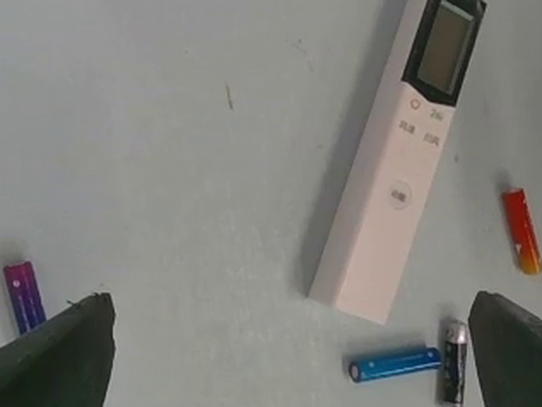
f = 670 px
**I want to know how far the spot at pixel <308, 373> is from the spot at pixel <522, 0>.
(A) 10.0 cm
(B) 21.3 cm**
(B) 21.3 cm

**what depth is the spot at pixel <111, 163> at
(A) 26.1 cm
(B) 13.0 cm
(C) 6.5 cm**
(A) 26.1 cm

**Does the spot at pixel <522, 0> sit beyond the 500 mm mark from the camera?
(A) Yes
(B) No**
(B) No

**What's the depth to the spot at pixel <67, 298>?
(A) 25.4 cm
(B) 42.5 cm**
(A) 25.4 cm

